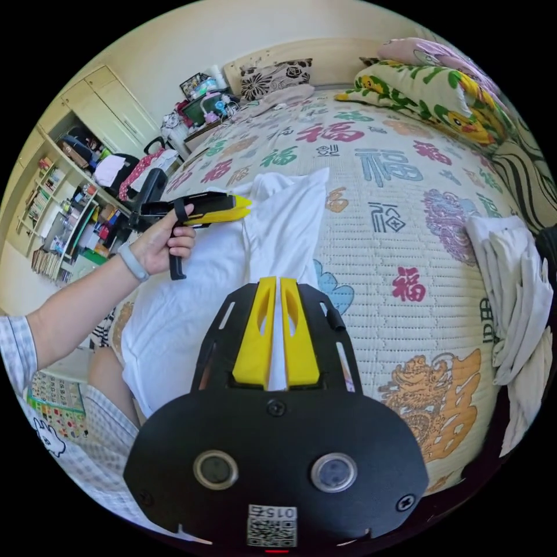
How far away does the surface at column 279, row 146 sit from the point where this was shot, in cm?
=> ~38.1 cm.
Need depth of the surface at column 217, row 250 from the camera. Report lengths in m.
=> ~0.288 m.
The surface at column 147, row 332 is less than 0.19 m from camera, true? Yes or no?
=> No.
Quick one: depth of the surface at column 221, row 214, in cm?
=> ~23.7 cm.
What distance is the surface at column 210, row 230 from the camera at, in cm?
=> ~31.7 cm.
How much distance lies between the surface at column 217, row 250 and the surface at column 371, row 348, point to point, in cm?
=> ~28.8 cm.
